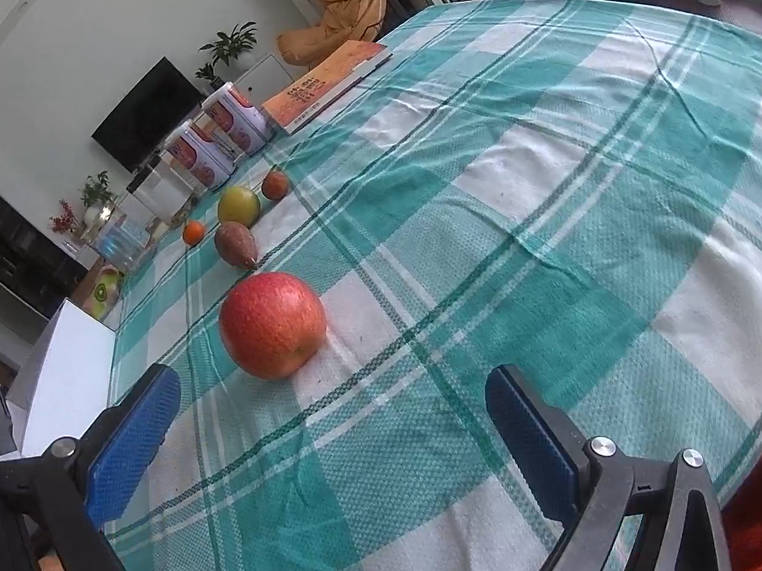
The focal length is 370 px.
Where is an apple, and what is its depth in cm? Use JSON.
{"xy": [272, 318], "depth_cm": 20.6}
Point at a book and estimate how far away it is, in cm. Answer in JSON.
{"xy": [353, 61], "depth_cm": 52.5}
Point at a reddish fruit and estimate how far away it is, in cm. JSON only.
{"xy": [276, 184], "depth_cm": 41.0}
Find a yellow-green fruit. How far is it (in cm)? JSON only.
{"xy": [239, 203], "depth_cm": 40.3}
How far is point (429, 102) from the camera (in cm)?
35.1
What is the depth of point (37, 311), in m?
2.80
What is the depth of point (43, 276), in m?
2.70
